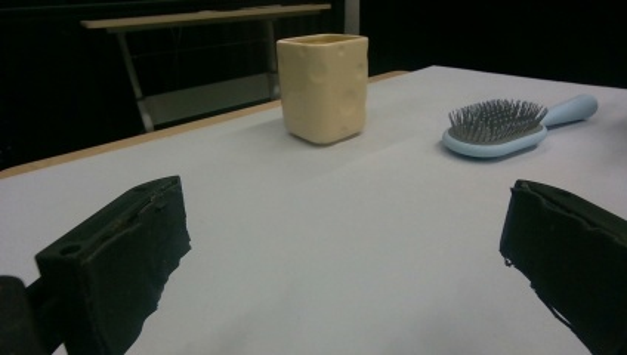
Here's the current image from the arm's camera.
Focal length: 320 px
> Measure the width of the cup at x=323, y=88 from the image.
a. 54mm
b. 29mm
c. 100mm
c
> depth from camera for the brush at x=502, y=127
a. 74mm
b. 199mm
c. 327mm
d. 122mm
c
